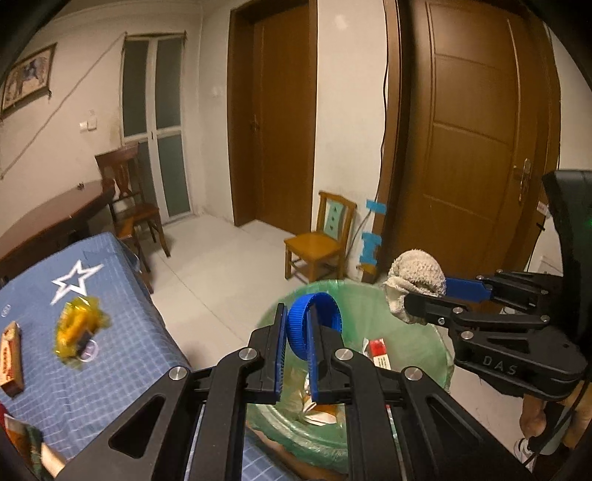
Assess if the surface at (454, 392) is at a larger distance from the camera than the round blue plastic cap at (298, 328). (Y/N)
Y

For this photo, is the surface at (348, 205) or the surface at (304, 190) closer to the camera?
the surface at (348, 205)

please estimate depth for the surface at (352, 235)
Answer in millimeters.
1296 mm

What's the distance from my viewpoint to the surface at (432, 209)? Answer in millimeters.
1108 mm

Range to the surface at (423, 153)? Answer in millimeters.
1016 mm

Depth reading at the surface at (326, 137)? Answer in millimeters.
1144 mm

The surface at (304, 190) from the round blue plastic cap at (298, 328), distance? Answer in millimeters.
1624 mm

